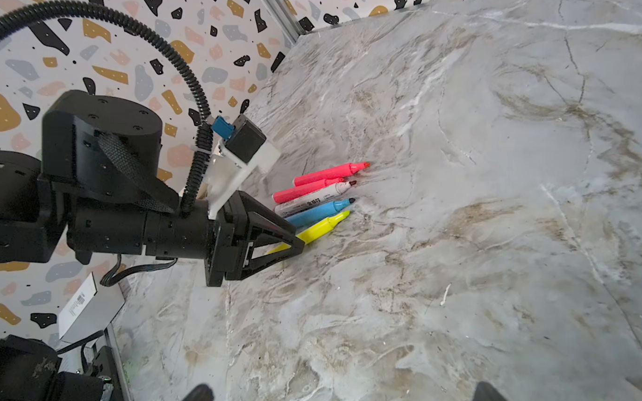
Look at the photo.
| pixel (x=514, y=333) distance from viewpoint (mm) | 207 |
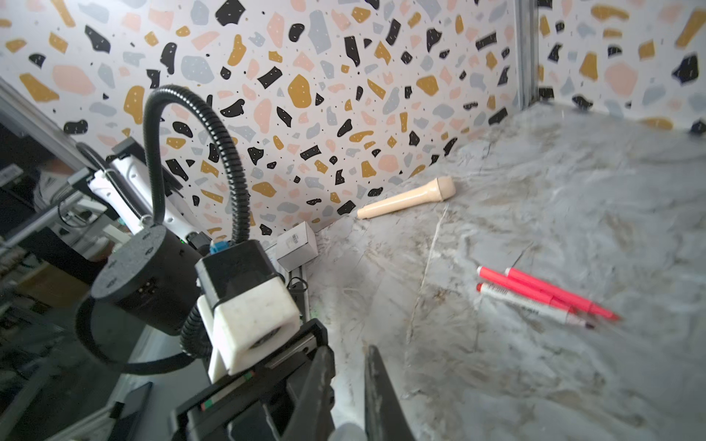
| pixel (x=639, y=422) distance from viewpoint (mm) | 237 |
